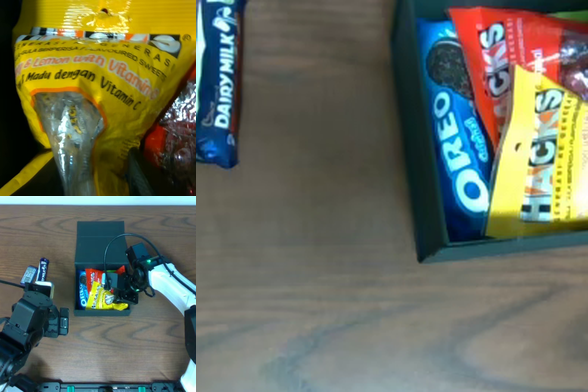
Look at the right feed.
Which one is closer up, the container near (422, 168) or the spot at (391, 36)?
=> the container near (422, 168)
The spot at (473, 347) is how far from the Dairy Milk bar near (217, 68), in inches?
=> 10.6 inches
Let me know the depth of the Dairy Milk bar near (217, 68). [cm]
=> 34.1 centimetres
